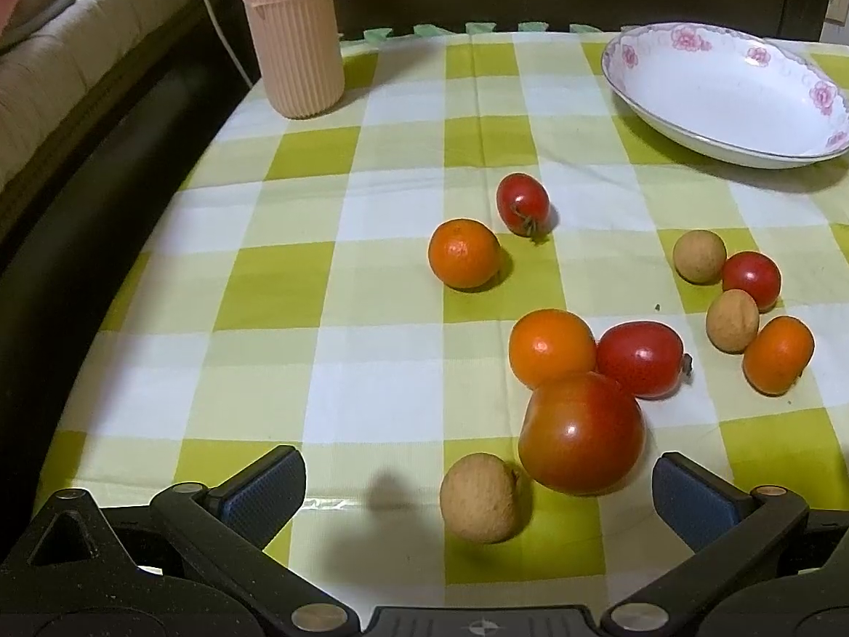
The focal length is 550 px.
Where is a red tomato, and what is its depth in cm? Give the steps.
Location: (583, 435)
Edge pixels: (564, 492), (601, 375)
Size in pixels = sqrt((601 - 564)^2 + (492 - 375)^2) = 123 px
Physical size ≈ 4.1 cm
Distance from the camera = focal length * physical size / size in pixels = 550 * 4.1 / 123 = 18.3 cm
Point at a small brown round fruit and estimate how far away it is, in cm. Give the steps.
Location: (477, 491)
Edge pixels: (440, 501), (515, 495)
Size in pixels = sqrt((515 - 440)^2 + (501 - 495)^2) = 75 px
Physical size ≈ 2.5 cm
Distance from the camera = focal length * physical size / size in pixels = 550 * 2.5 / 75 = 18.3 cm
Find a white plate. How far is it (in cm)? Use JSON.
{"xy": [728, 94], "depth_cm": 34.5}
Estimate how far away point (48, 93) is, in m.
0.204
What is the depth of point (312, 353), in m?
0.231
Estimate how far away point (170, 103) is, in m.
0.335
